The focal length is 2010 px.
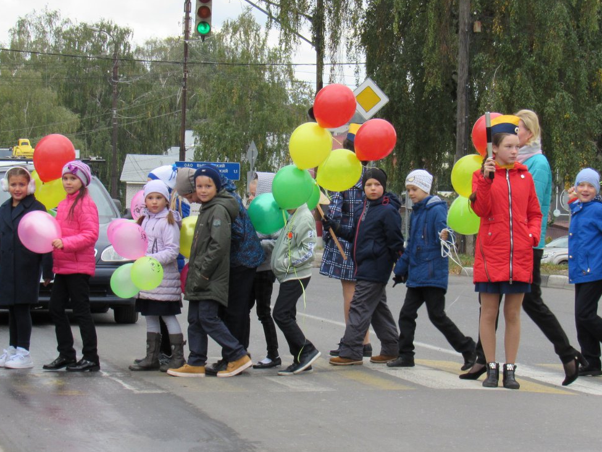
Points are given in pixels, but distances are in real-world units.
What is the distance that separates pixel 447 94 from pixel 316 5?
4.49 metres

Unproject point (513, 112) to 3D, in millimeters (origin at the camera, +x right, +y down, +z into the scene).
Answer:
(5277, -2815, 50094)

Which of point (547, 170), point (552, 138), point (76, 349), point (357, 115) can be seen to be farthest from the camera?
point (552, 138)

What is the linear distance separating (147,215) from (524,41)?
110 ft

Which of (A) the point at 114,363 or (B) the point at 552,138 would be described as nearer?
(A) the point at 114,363

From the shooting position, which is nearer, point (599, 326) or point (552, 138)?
point (599, 326)

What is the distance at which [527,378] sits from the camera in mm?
17130

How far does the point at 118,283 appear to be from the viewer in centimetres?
1694

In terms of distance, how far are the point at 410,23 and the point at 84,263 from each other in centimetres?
3717

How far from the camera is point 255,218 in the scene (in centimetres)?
1736

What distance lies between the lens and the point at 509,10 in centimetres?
4977

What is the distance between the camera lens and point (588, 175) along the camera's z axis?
17210 millimetres

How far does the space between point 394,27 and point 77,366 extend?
35.0 meters

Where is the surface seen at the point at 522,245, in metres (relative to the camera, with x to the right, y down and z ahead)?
(1.66, 0.15, 15.15)

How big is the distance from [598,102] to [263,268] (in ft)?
114

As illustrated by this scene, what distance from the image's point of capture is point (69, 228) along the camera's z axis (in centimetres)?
1666

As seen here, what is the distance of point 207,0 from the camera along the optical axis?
3915cm

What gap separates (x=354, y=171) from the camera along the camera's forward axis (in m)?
17.4

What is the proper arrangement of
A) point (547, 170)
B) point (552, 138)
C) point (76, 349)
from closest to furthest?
point (547, 170), point (76, 349), point (552, 138)

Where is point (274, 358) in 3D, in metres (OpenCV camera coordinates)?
(-0.24, 1.18, 17.97)

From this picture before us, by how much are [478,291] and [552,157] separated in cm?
3507

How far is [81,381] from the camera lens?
1583 cm

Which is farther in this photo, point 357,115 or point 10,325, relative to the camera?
point 357,115
